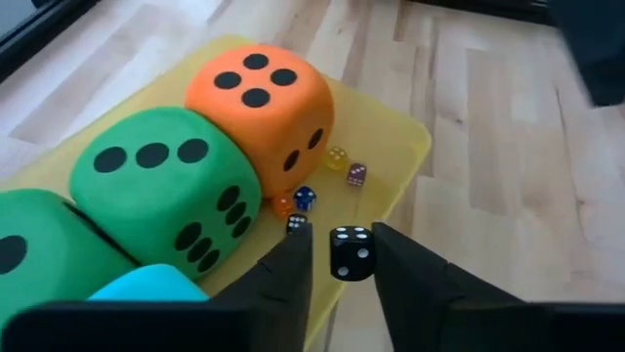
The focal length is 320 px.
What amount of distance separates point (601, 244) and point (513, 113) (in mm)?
137

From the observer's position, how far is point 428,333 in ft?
0.217

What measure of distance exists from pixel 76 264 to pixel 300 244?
4.25 inches

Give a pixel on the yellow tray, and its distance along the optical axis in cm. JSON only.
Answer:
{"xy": [392, 137], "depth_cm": 23.1}

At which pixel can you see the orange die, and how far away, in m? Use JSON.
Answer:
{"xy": [260, 98], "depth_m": 0.192}

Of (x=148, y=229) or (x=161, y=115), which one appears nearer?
(x=148, y=229)

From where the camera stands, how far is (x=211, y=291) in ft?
0.673

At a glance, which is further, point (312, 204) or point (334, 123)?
point (334, 123)

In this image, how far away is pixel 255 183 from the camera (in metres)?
0.195

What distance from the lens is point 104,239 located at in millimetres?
151

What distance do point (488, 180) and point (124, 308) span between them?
28.7 cm

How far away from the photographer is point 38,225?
13.8 cm

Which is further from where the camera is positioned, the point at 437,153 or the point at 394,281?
the point at 437,153

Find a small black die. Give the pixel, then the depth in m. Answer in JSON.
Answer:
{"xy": [349, 251], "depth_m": 0.100}

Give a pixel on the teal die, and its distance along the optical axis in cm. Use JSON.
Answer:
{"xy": [146, 286], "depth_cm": 12.5}

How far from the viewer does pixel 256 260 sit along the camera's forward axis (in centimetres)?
21.8

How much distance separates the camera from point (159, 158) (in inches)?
6.51

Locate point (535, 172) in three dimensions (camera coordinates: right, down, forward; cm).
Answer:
(19.2, -0.5, 27.4)

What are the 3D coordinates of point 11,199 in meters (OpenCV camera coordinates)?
(-0.142, 0.010, 0.147)

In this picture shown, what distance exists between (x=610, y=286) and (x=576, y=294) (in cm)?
2.8

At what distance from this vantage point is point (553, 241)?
0.785 feet
